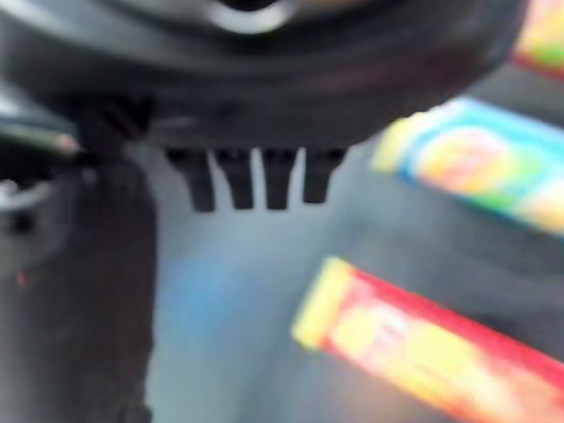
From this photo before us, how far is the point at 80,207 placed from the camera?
0.184 feet

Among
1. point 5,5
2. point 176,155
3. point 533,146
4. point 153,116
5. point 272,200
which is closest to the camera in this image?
point 5,5

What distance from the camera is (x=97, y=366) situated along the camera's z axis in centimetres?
6.8

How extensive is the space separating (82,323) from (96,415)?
27 millimetres

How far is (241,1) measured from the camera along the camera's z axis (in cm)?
4.6

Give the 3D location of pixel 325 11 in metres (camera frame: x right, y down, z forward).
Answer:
(0.006, -0.028, 0.046)

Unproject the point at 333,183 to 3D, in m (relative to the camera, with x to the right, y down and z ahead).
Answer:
(0.058, -0.031, 0.359)

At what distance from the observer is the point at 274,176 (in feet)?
0.402

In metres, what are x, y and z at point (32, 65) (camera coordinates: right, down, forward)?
(-0.038, -0.022, 0.048)

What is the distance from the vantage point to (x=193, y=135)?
72 millimetres

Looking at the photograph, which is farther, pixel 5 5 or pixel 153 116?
pixel 153 116

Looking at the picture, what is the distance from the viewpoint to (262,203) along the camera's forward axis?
378 mm

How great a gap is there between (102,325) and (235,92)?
5.5cm

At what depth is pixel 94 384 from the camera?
0.223ft

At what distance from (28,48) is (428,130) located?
9.61 inches

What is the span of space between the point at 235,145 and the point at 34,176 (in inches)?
1.62

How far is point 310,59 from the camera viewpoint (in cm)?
5.1

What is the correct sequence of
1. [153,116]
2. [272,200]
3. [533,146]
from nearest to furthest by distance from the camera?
[153,116]
[272,200]
[533,146]

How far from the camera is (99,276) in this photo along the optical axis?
0.062 metres

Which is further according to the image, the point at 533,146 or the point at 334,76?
the point at 533,146

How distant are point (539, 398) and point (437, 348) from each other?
0.059m

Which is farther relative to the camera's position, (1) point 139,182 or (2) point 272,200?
(2) point 272,200

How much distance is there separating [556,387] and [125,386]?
232 millimetres
